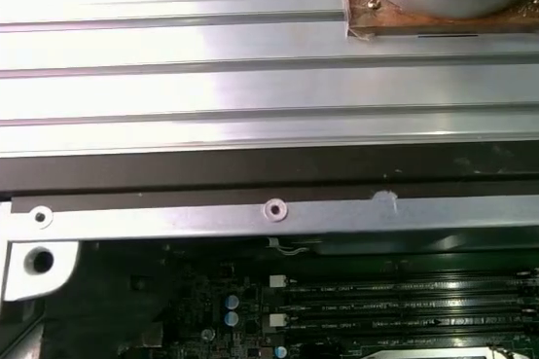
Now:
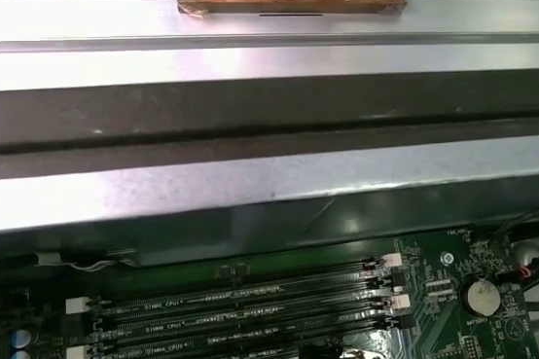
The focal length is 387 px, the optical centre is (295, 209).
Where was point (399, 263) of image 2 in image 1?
out of view
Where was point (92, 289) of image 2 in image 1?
[281, 269]
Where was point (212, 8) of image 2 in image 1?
[378, 31]
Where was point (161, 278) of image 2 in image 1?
[336, 266]
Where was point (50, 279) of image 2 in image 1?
[250, 258]
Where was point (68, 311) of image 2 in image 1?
[272, 285]
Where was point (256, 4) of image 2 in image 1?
[418, 27]
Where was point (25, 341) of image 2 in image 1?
[235, 305]
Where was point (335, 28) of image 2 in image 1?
[490, 48]
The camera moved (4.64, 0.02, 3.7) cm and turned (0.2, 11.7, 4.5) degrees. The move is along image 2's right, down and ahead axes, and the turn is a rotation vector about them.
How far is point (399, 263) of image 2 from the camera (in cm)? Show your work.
Same point in image 1: out of view, so can't triangulate
Depth by eye ≈ 19.7 cm
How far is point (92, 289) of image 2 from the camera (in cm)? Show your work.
Same point in image 1: (281, 269)
Lens distortion: small
With the camera's turn undone = (281, 269) rotated by (-0.2, -11.7, -4.5) degrees = (205, 276)
Parallax in x = 205 - 92 = 113 px
Pixels from centre = 205 - 295 = -90 px
Depth = (focal length * move right - pixels from centre * move ahead) / parallax = (387 * 4.64 - (-90) * 3.7) / 113 = (1795.68 - (-333)) / 113 = 2128.68 / 113 = 18.8 cm
